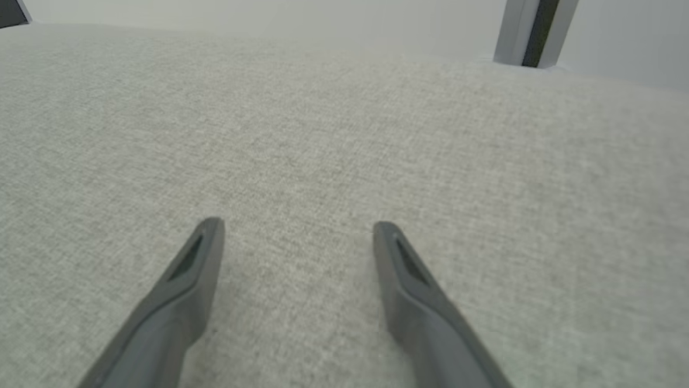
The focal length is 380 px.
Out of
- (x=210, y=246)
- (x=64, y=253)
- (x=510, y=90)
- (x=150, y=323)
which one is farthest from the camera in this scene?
(x=510, y=90)

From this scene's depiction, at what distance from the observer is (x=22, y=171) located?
0.144 meters

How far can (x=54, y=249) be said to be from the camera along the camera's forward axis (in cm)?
11.1

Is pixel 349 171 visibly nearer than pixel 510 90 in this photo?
Yes

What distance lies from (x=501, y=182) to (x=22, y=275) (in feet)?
0.505

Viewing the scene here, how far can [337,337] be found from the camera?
89 millimetres

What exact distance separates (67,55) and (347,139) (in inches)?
9.59

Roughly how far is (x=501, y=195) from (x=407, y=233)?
0.035 metres

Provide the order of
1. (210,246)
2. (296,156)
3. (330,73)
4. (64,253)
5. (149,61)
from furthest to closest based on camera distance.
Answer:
(149,61) → (330,73) → (296,156) → (64,253) → (210,246)

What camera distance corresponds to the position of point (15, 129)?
0.173 m

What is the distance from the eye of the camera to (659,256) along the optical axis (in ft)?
0.350

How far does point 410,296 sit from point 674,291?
0.227 ft

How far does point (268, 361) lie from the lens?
8.4 centimetres

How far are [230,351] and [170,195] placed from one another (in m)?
0.067

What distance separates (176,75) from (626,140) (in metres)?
0.216

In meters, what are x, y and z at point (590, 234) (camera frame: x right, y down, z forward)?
(0.069, 0.012, 0.113)

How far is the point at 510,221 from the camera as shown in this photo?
11.7 cm

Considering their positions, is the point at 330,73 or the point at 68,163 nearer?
the point at 68,163

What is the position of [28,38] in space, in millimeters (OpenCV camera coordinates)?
(-281, -140, 310)

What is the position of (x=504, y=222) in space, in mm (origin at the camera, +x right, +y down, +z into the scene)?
(47, 8, 117)

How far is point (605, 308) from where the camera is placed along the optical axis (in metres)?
0.095

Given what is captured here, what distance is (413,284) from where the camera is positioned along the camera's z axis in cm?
8.4

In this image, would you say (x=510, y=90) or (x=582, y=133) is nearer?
(x=582, y=133)
